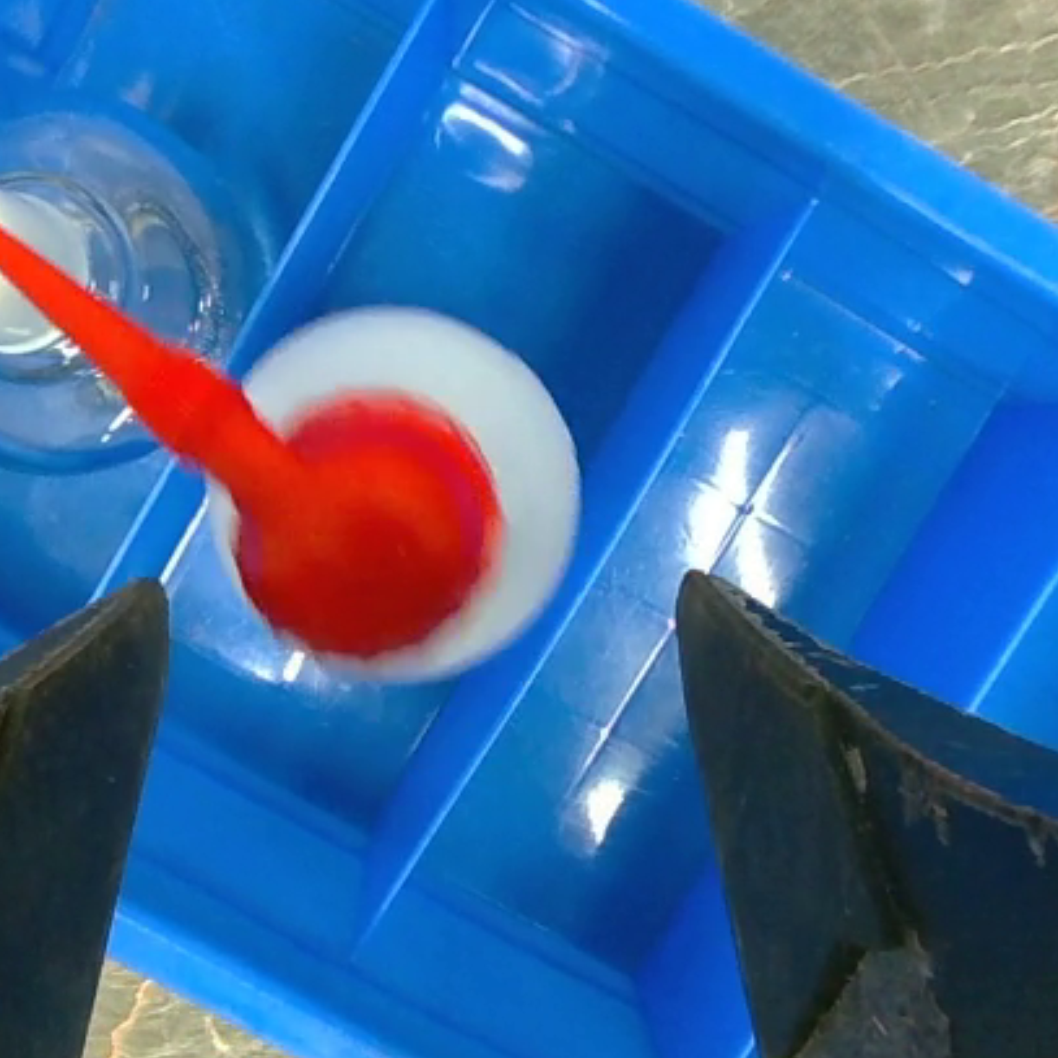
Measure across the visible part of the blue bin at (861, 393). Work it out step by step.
Actual size ≈ 19.4 cm
Edge pixels: (186, 991), (712, 20)
Size in pixels = sqrt((712 - 186)^2 + (991 - 20)^2) = 1104 px
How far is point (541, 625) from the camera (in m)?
0.21
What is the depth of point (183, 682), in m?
0.26
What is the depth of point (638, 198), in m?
0.25
